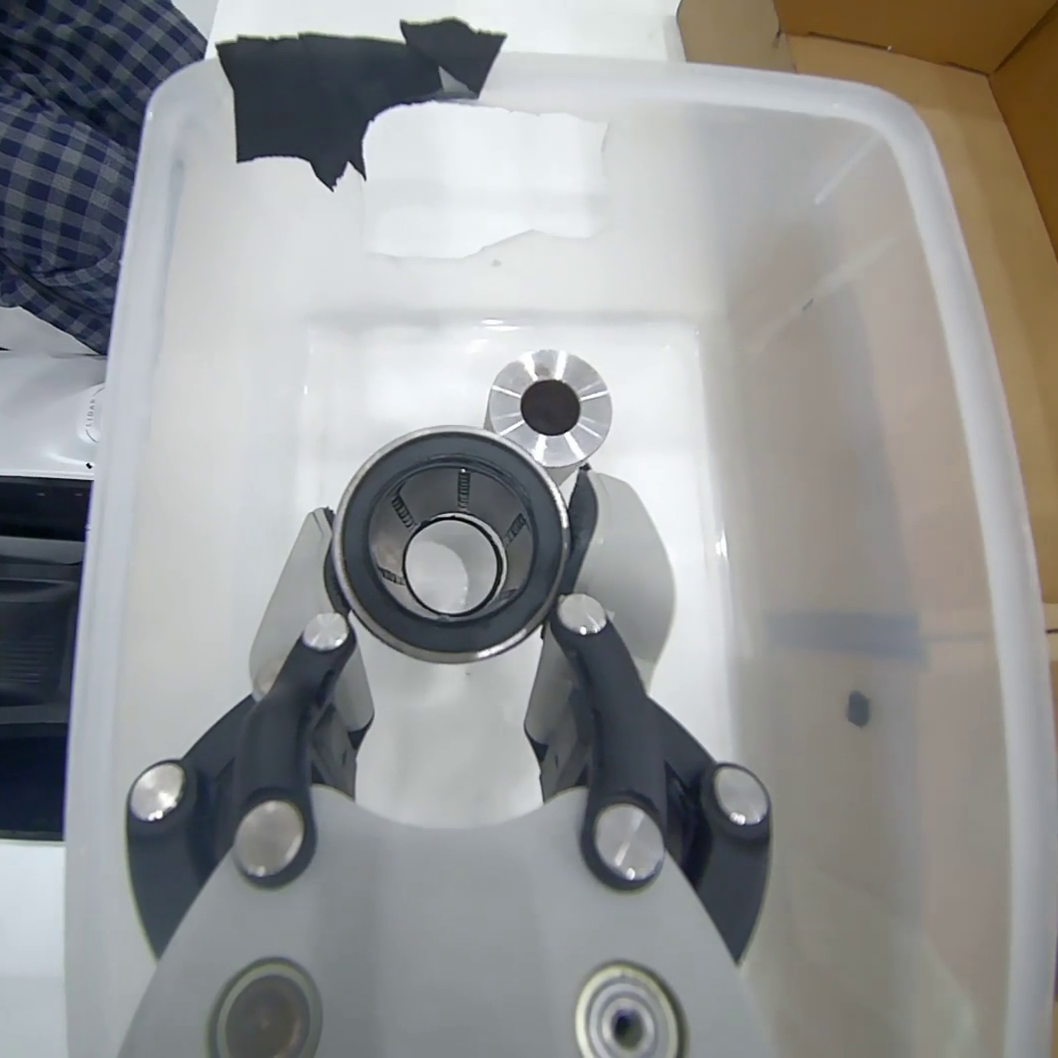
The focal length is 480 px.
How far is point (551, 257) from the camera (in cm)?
17.0
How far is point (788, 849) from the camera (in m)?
0.153
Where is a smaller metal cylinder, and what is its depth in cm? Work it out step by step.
Pixel: (547, 402)
Endpoints: (502, 369), (601, 444)
Size in pixels = sqrt((601 - 502)^2 + (444 - 369)^2) = 124 px
True size ≈ 3.8 cm
Depth = focal length * true size / size in pixels = 480 * 3.8 / 124 = 14.7 cm
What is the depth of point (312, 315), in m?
0.199
